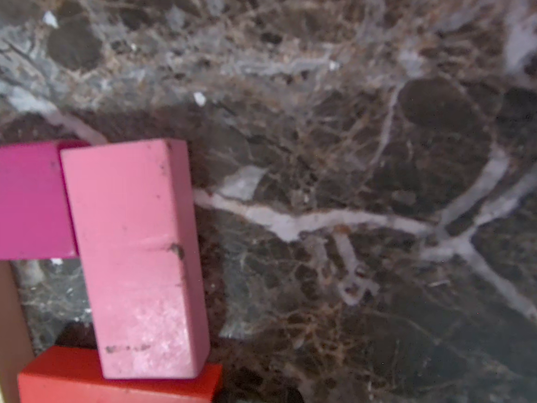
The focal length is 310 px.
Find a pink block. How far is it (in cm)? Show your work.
Location: (127, 182)
Edges: (123, 143), (151, 378)
Span in the image = √((151 − 123)² + (378 − 143)²) = 237 px
Real span ≈ 6.0 cm
Depth = focal length × real span ÷ span in the image = 310 × 6.0 ÷ 237 = 7.8 cm
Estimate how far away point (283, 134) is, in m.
0.085
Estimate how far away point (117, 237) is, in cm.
8.0
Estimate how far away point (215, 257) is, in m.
0.094
